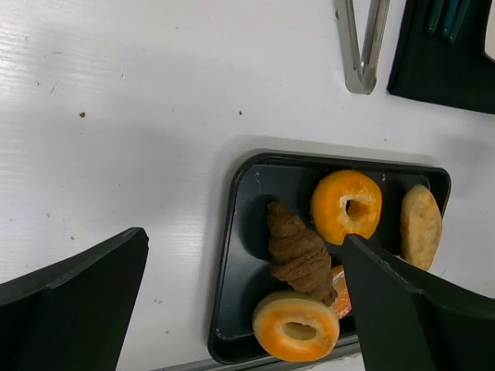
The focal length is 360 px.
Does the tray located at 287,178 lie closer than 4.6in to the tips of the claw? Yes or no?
No
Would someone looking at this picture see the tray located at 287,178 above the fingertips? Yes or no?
Yes
